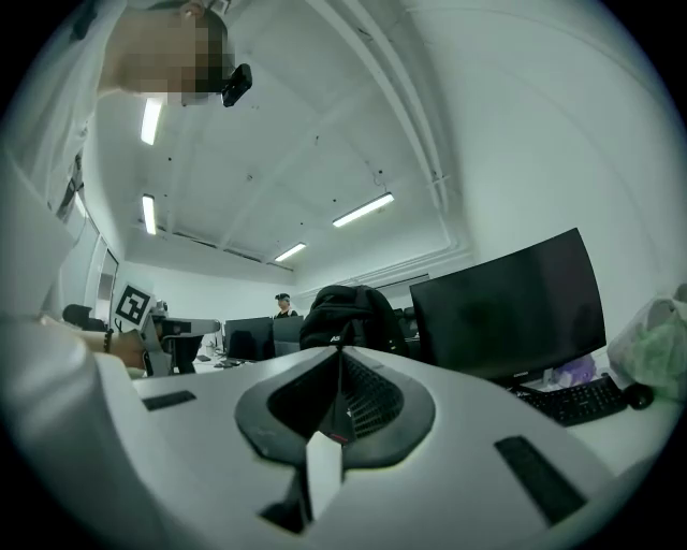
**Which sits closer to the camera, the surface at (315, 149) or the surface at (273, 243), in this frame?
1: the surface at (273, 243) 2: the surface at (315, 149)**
2

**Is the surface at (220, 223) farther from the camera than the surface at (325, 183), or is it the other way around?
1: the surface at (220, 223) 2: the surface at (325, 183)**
1

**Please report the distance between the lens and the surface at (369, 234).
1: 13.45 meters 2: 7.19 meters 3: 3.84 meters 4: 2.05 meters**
3

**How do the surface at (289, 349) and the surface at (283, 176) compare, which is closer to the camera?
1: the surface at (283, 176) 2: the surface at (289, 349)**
2

